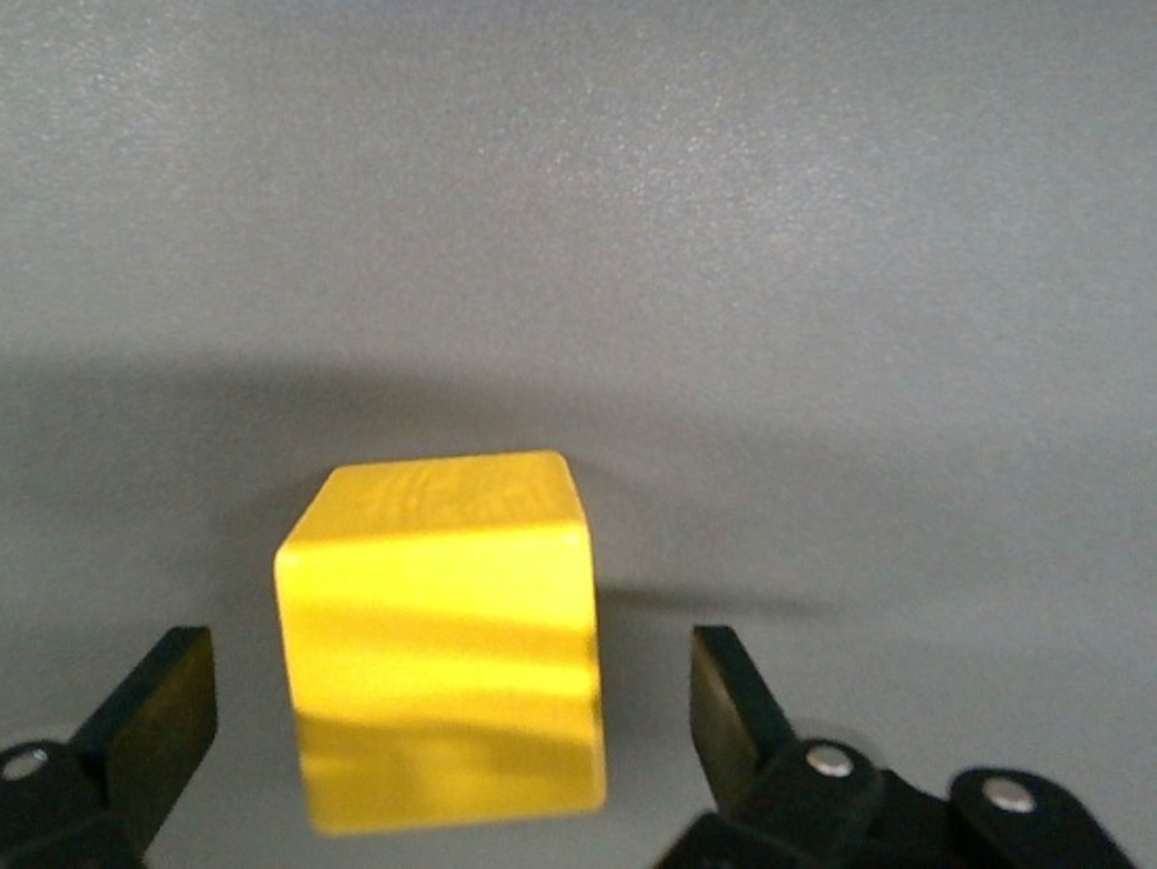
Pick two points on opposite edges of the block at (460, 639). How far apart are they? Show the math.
True size ≈ 4.4 cm
Endpoints: (285, 657), (597, 626)
Apparent size = √((597 - 285)² + (657 - 626)²) = 314 px
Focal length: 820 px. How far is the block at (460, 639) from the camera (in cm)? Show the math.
Distance = focal length × true size / apparent size = 820 × 4.4 / 314 = 11.5 cm
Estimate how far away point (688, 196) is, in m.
0.17
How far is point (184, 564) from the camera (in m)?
0.17
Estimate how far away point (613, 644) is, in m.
0.18
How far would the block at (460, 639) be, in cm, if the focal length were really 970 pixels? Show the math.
Distance = focal length × true size / apparent size = 970 × 4.4 / 314 = 13.6 cm
